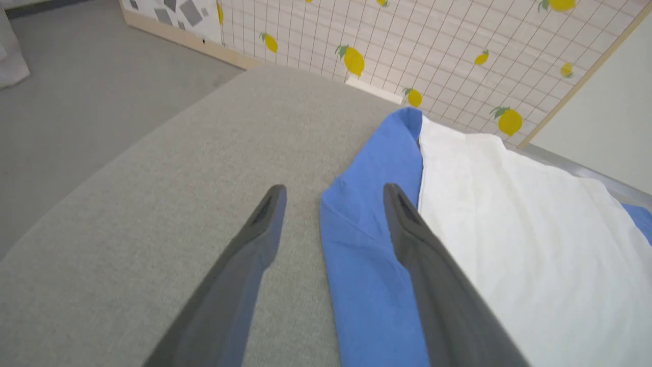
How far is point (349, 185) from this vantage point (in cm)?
26.8

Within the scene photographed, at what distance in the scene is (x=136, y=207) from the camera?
23.7cm

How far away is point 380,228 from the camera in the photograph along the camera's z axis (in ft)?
0.805

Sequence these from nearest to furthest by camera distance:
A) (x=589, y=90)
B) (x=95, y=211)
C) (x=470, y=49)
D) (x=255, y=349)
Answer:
(x=255, y=349), (x=95, y=211), (x=470, y=49), (x=589, y=90)

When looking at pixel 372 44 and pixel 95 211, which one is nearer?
pixel 95 211

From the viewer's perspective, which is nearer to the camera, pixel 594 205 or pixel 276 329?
pixel 276 329

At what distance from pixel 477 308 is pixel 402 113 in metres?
0.308

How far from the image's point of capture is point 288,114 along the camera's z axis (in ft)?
1.217

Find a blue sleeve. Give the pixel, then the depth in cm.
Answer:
(367, 245), 23.2 cm

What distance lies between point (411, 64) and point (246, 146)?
75.6 centimetres

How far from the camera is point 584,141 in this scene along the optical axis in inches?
37.99

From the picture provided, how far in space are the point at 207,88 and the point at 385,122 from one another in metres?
0.914

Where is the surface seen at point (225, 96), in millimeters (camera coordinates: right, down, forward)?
(-151, -121, 386)

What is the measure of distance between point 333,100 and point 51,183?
0.797 metres

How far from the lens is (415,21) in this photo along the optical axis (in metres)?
0.771

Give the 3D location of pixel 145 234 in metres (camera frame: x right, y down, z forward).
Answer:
(-0.160, 0.055, 0.222)

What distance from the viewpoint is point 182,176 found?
0.882 ft

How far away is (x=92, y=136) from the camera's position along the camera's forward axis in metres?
0.764
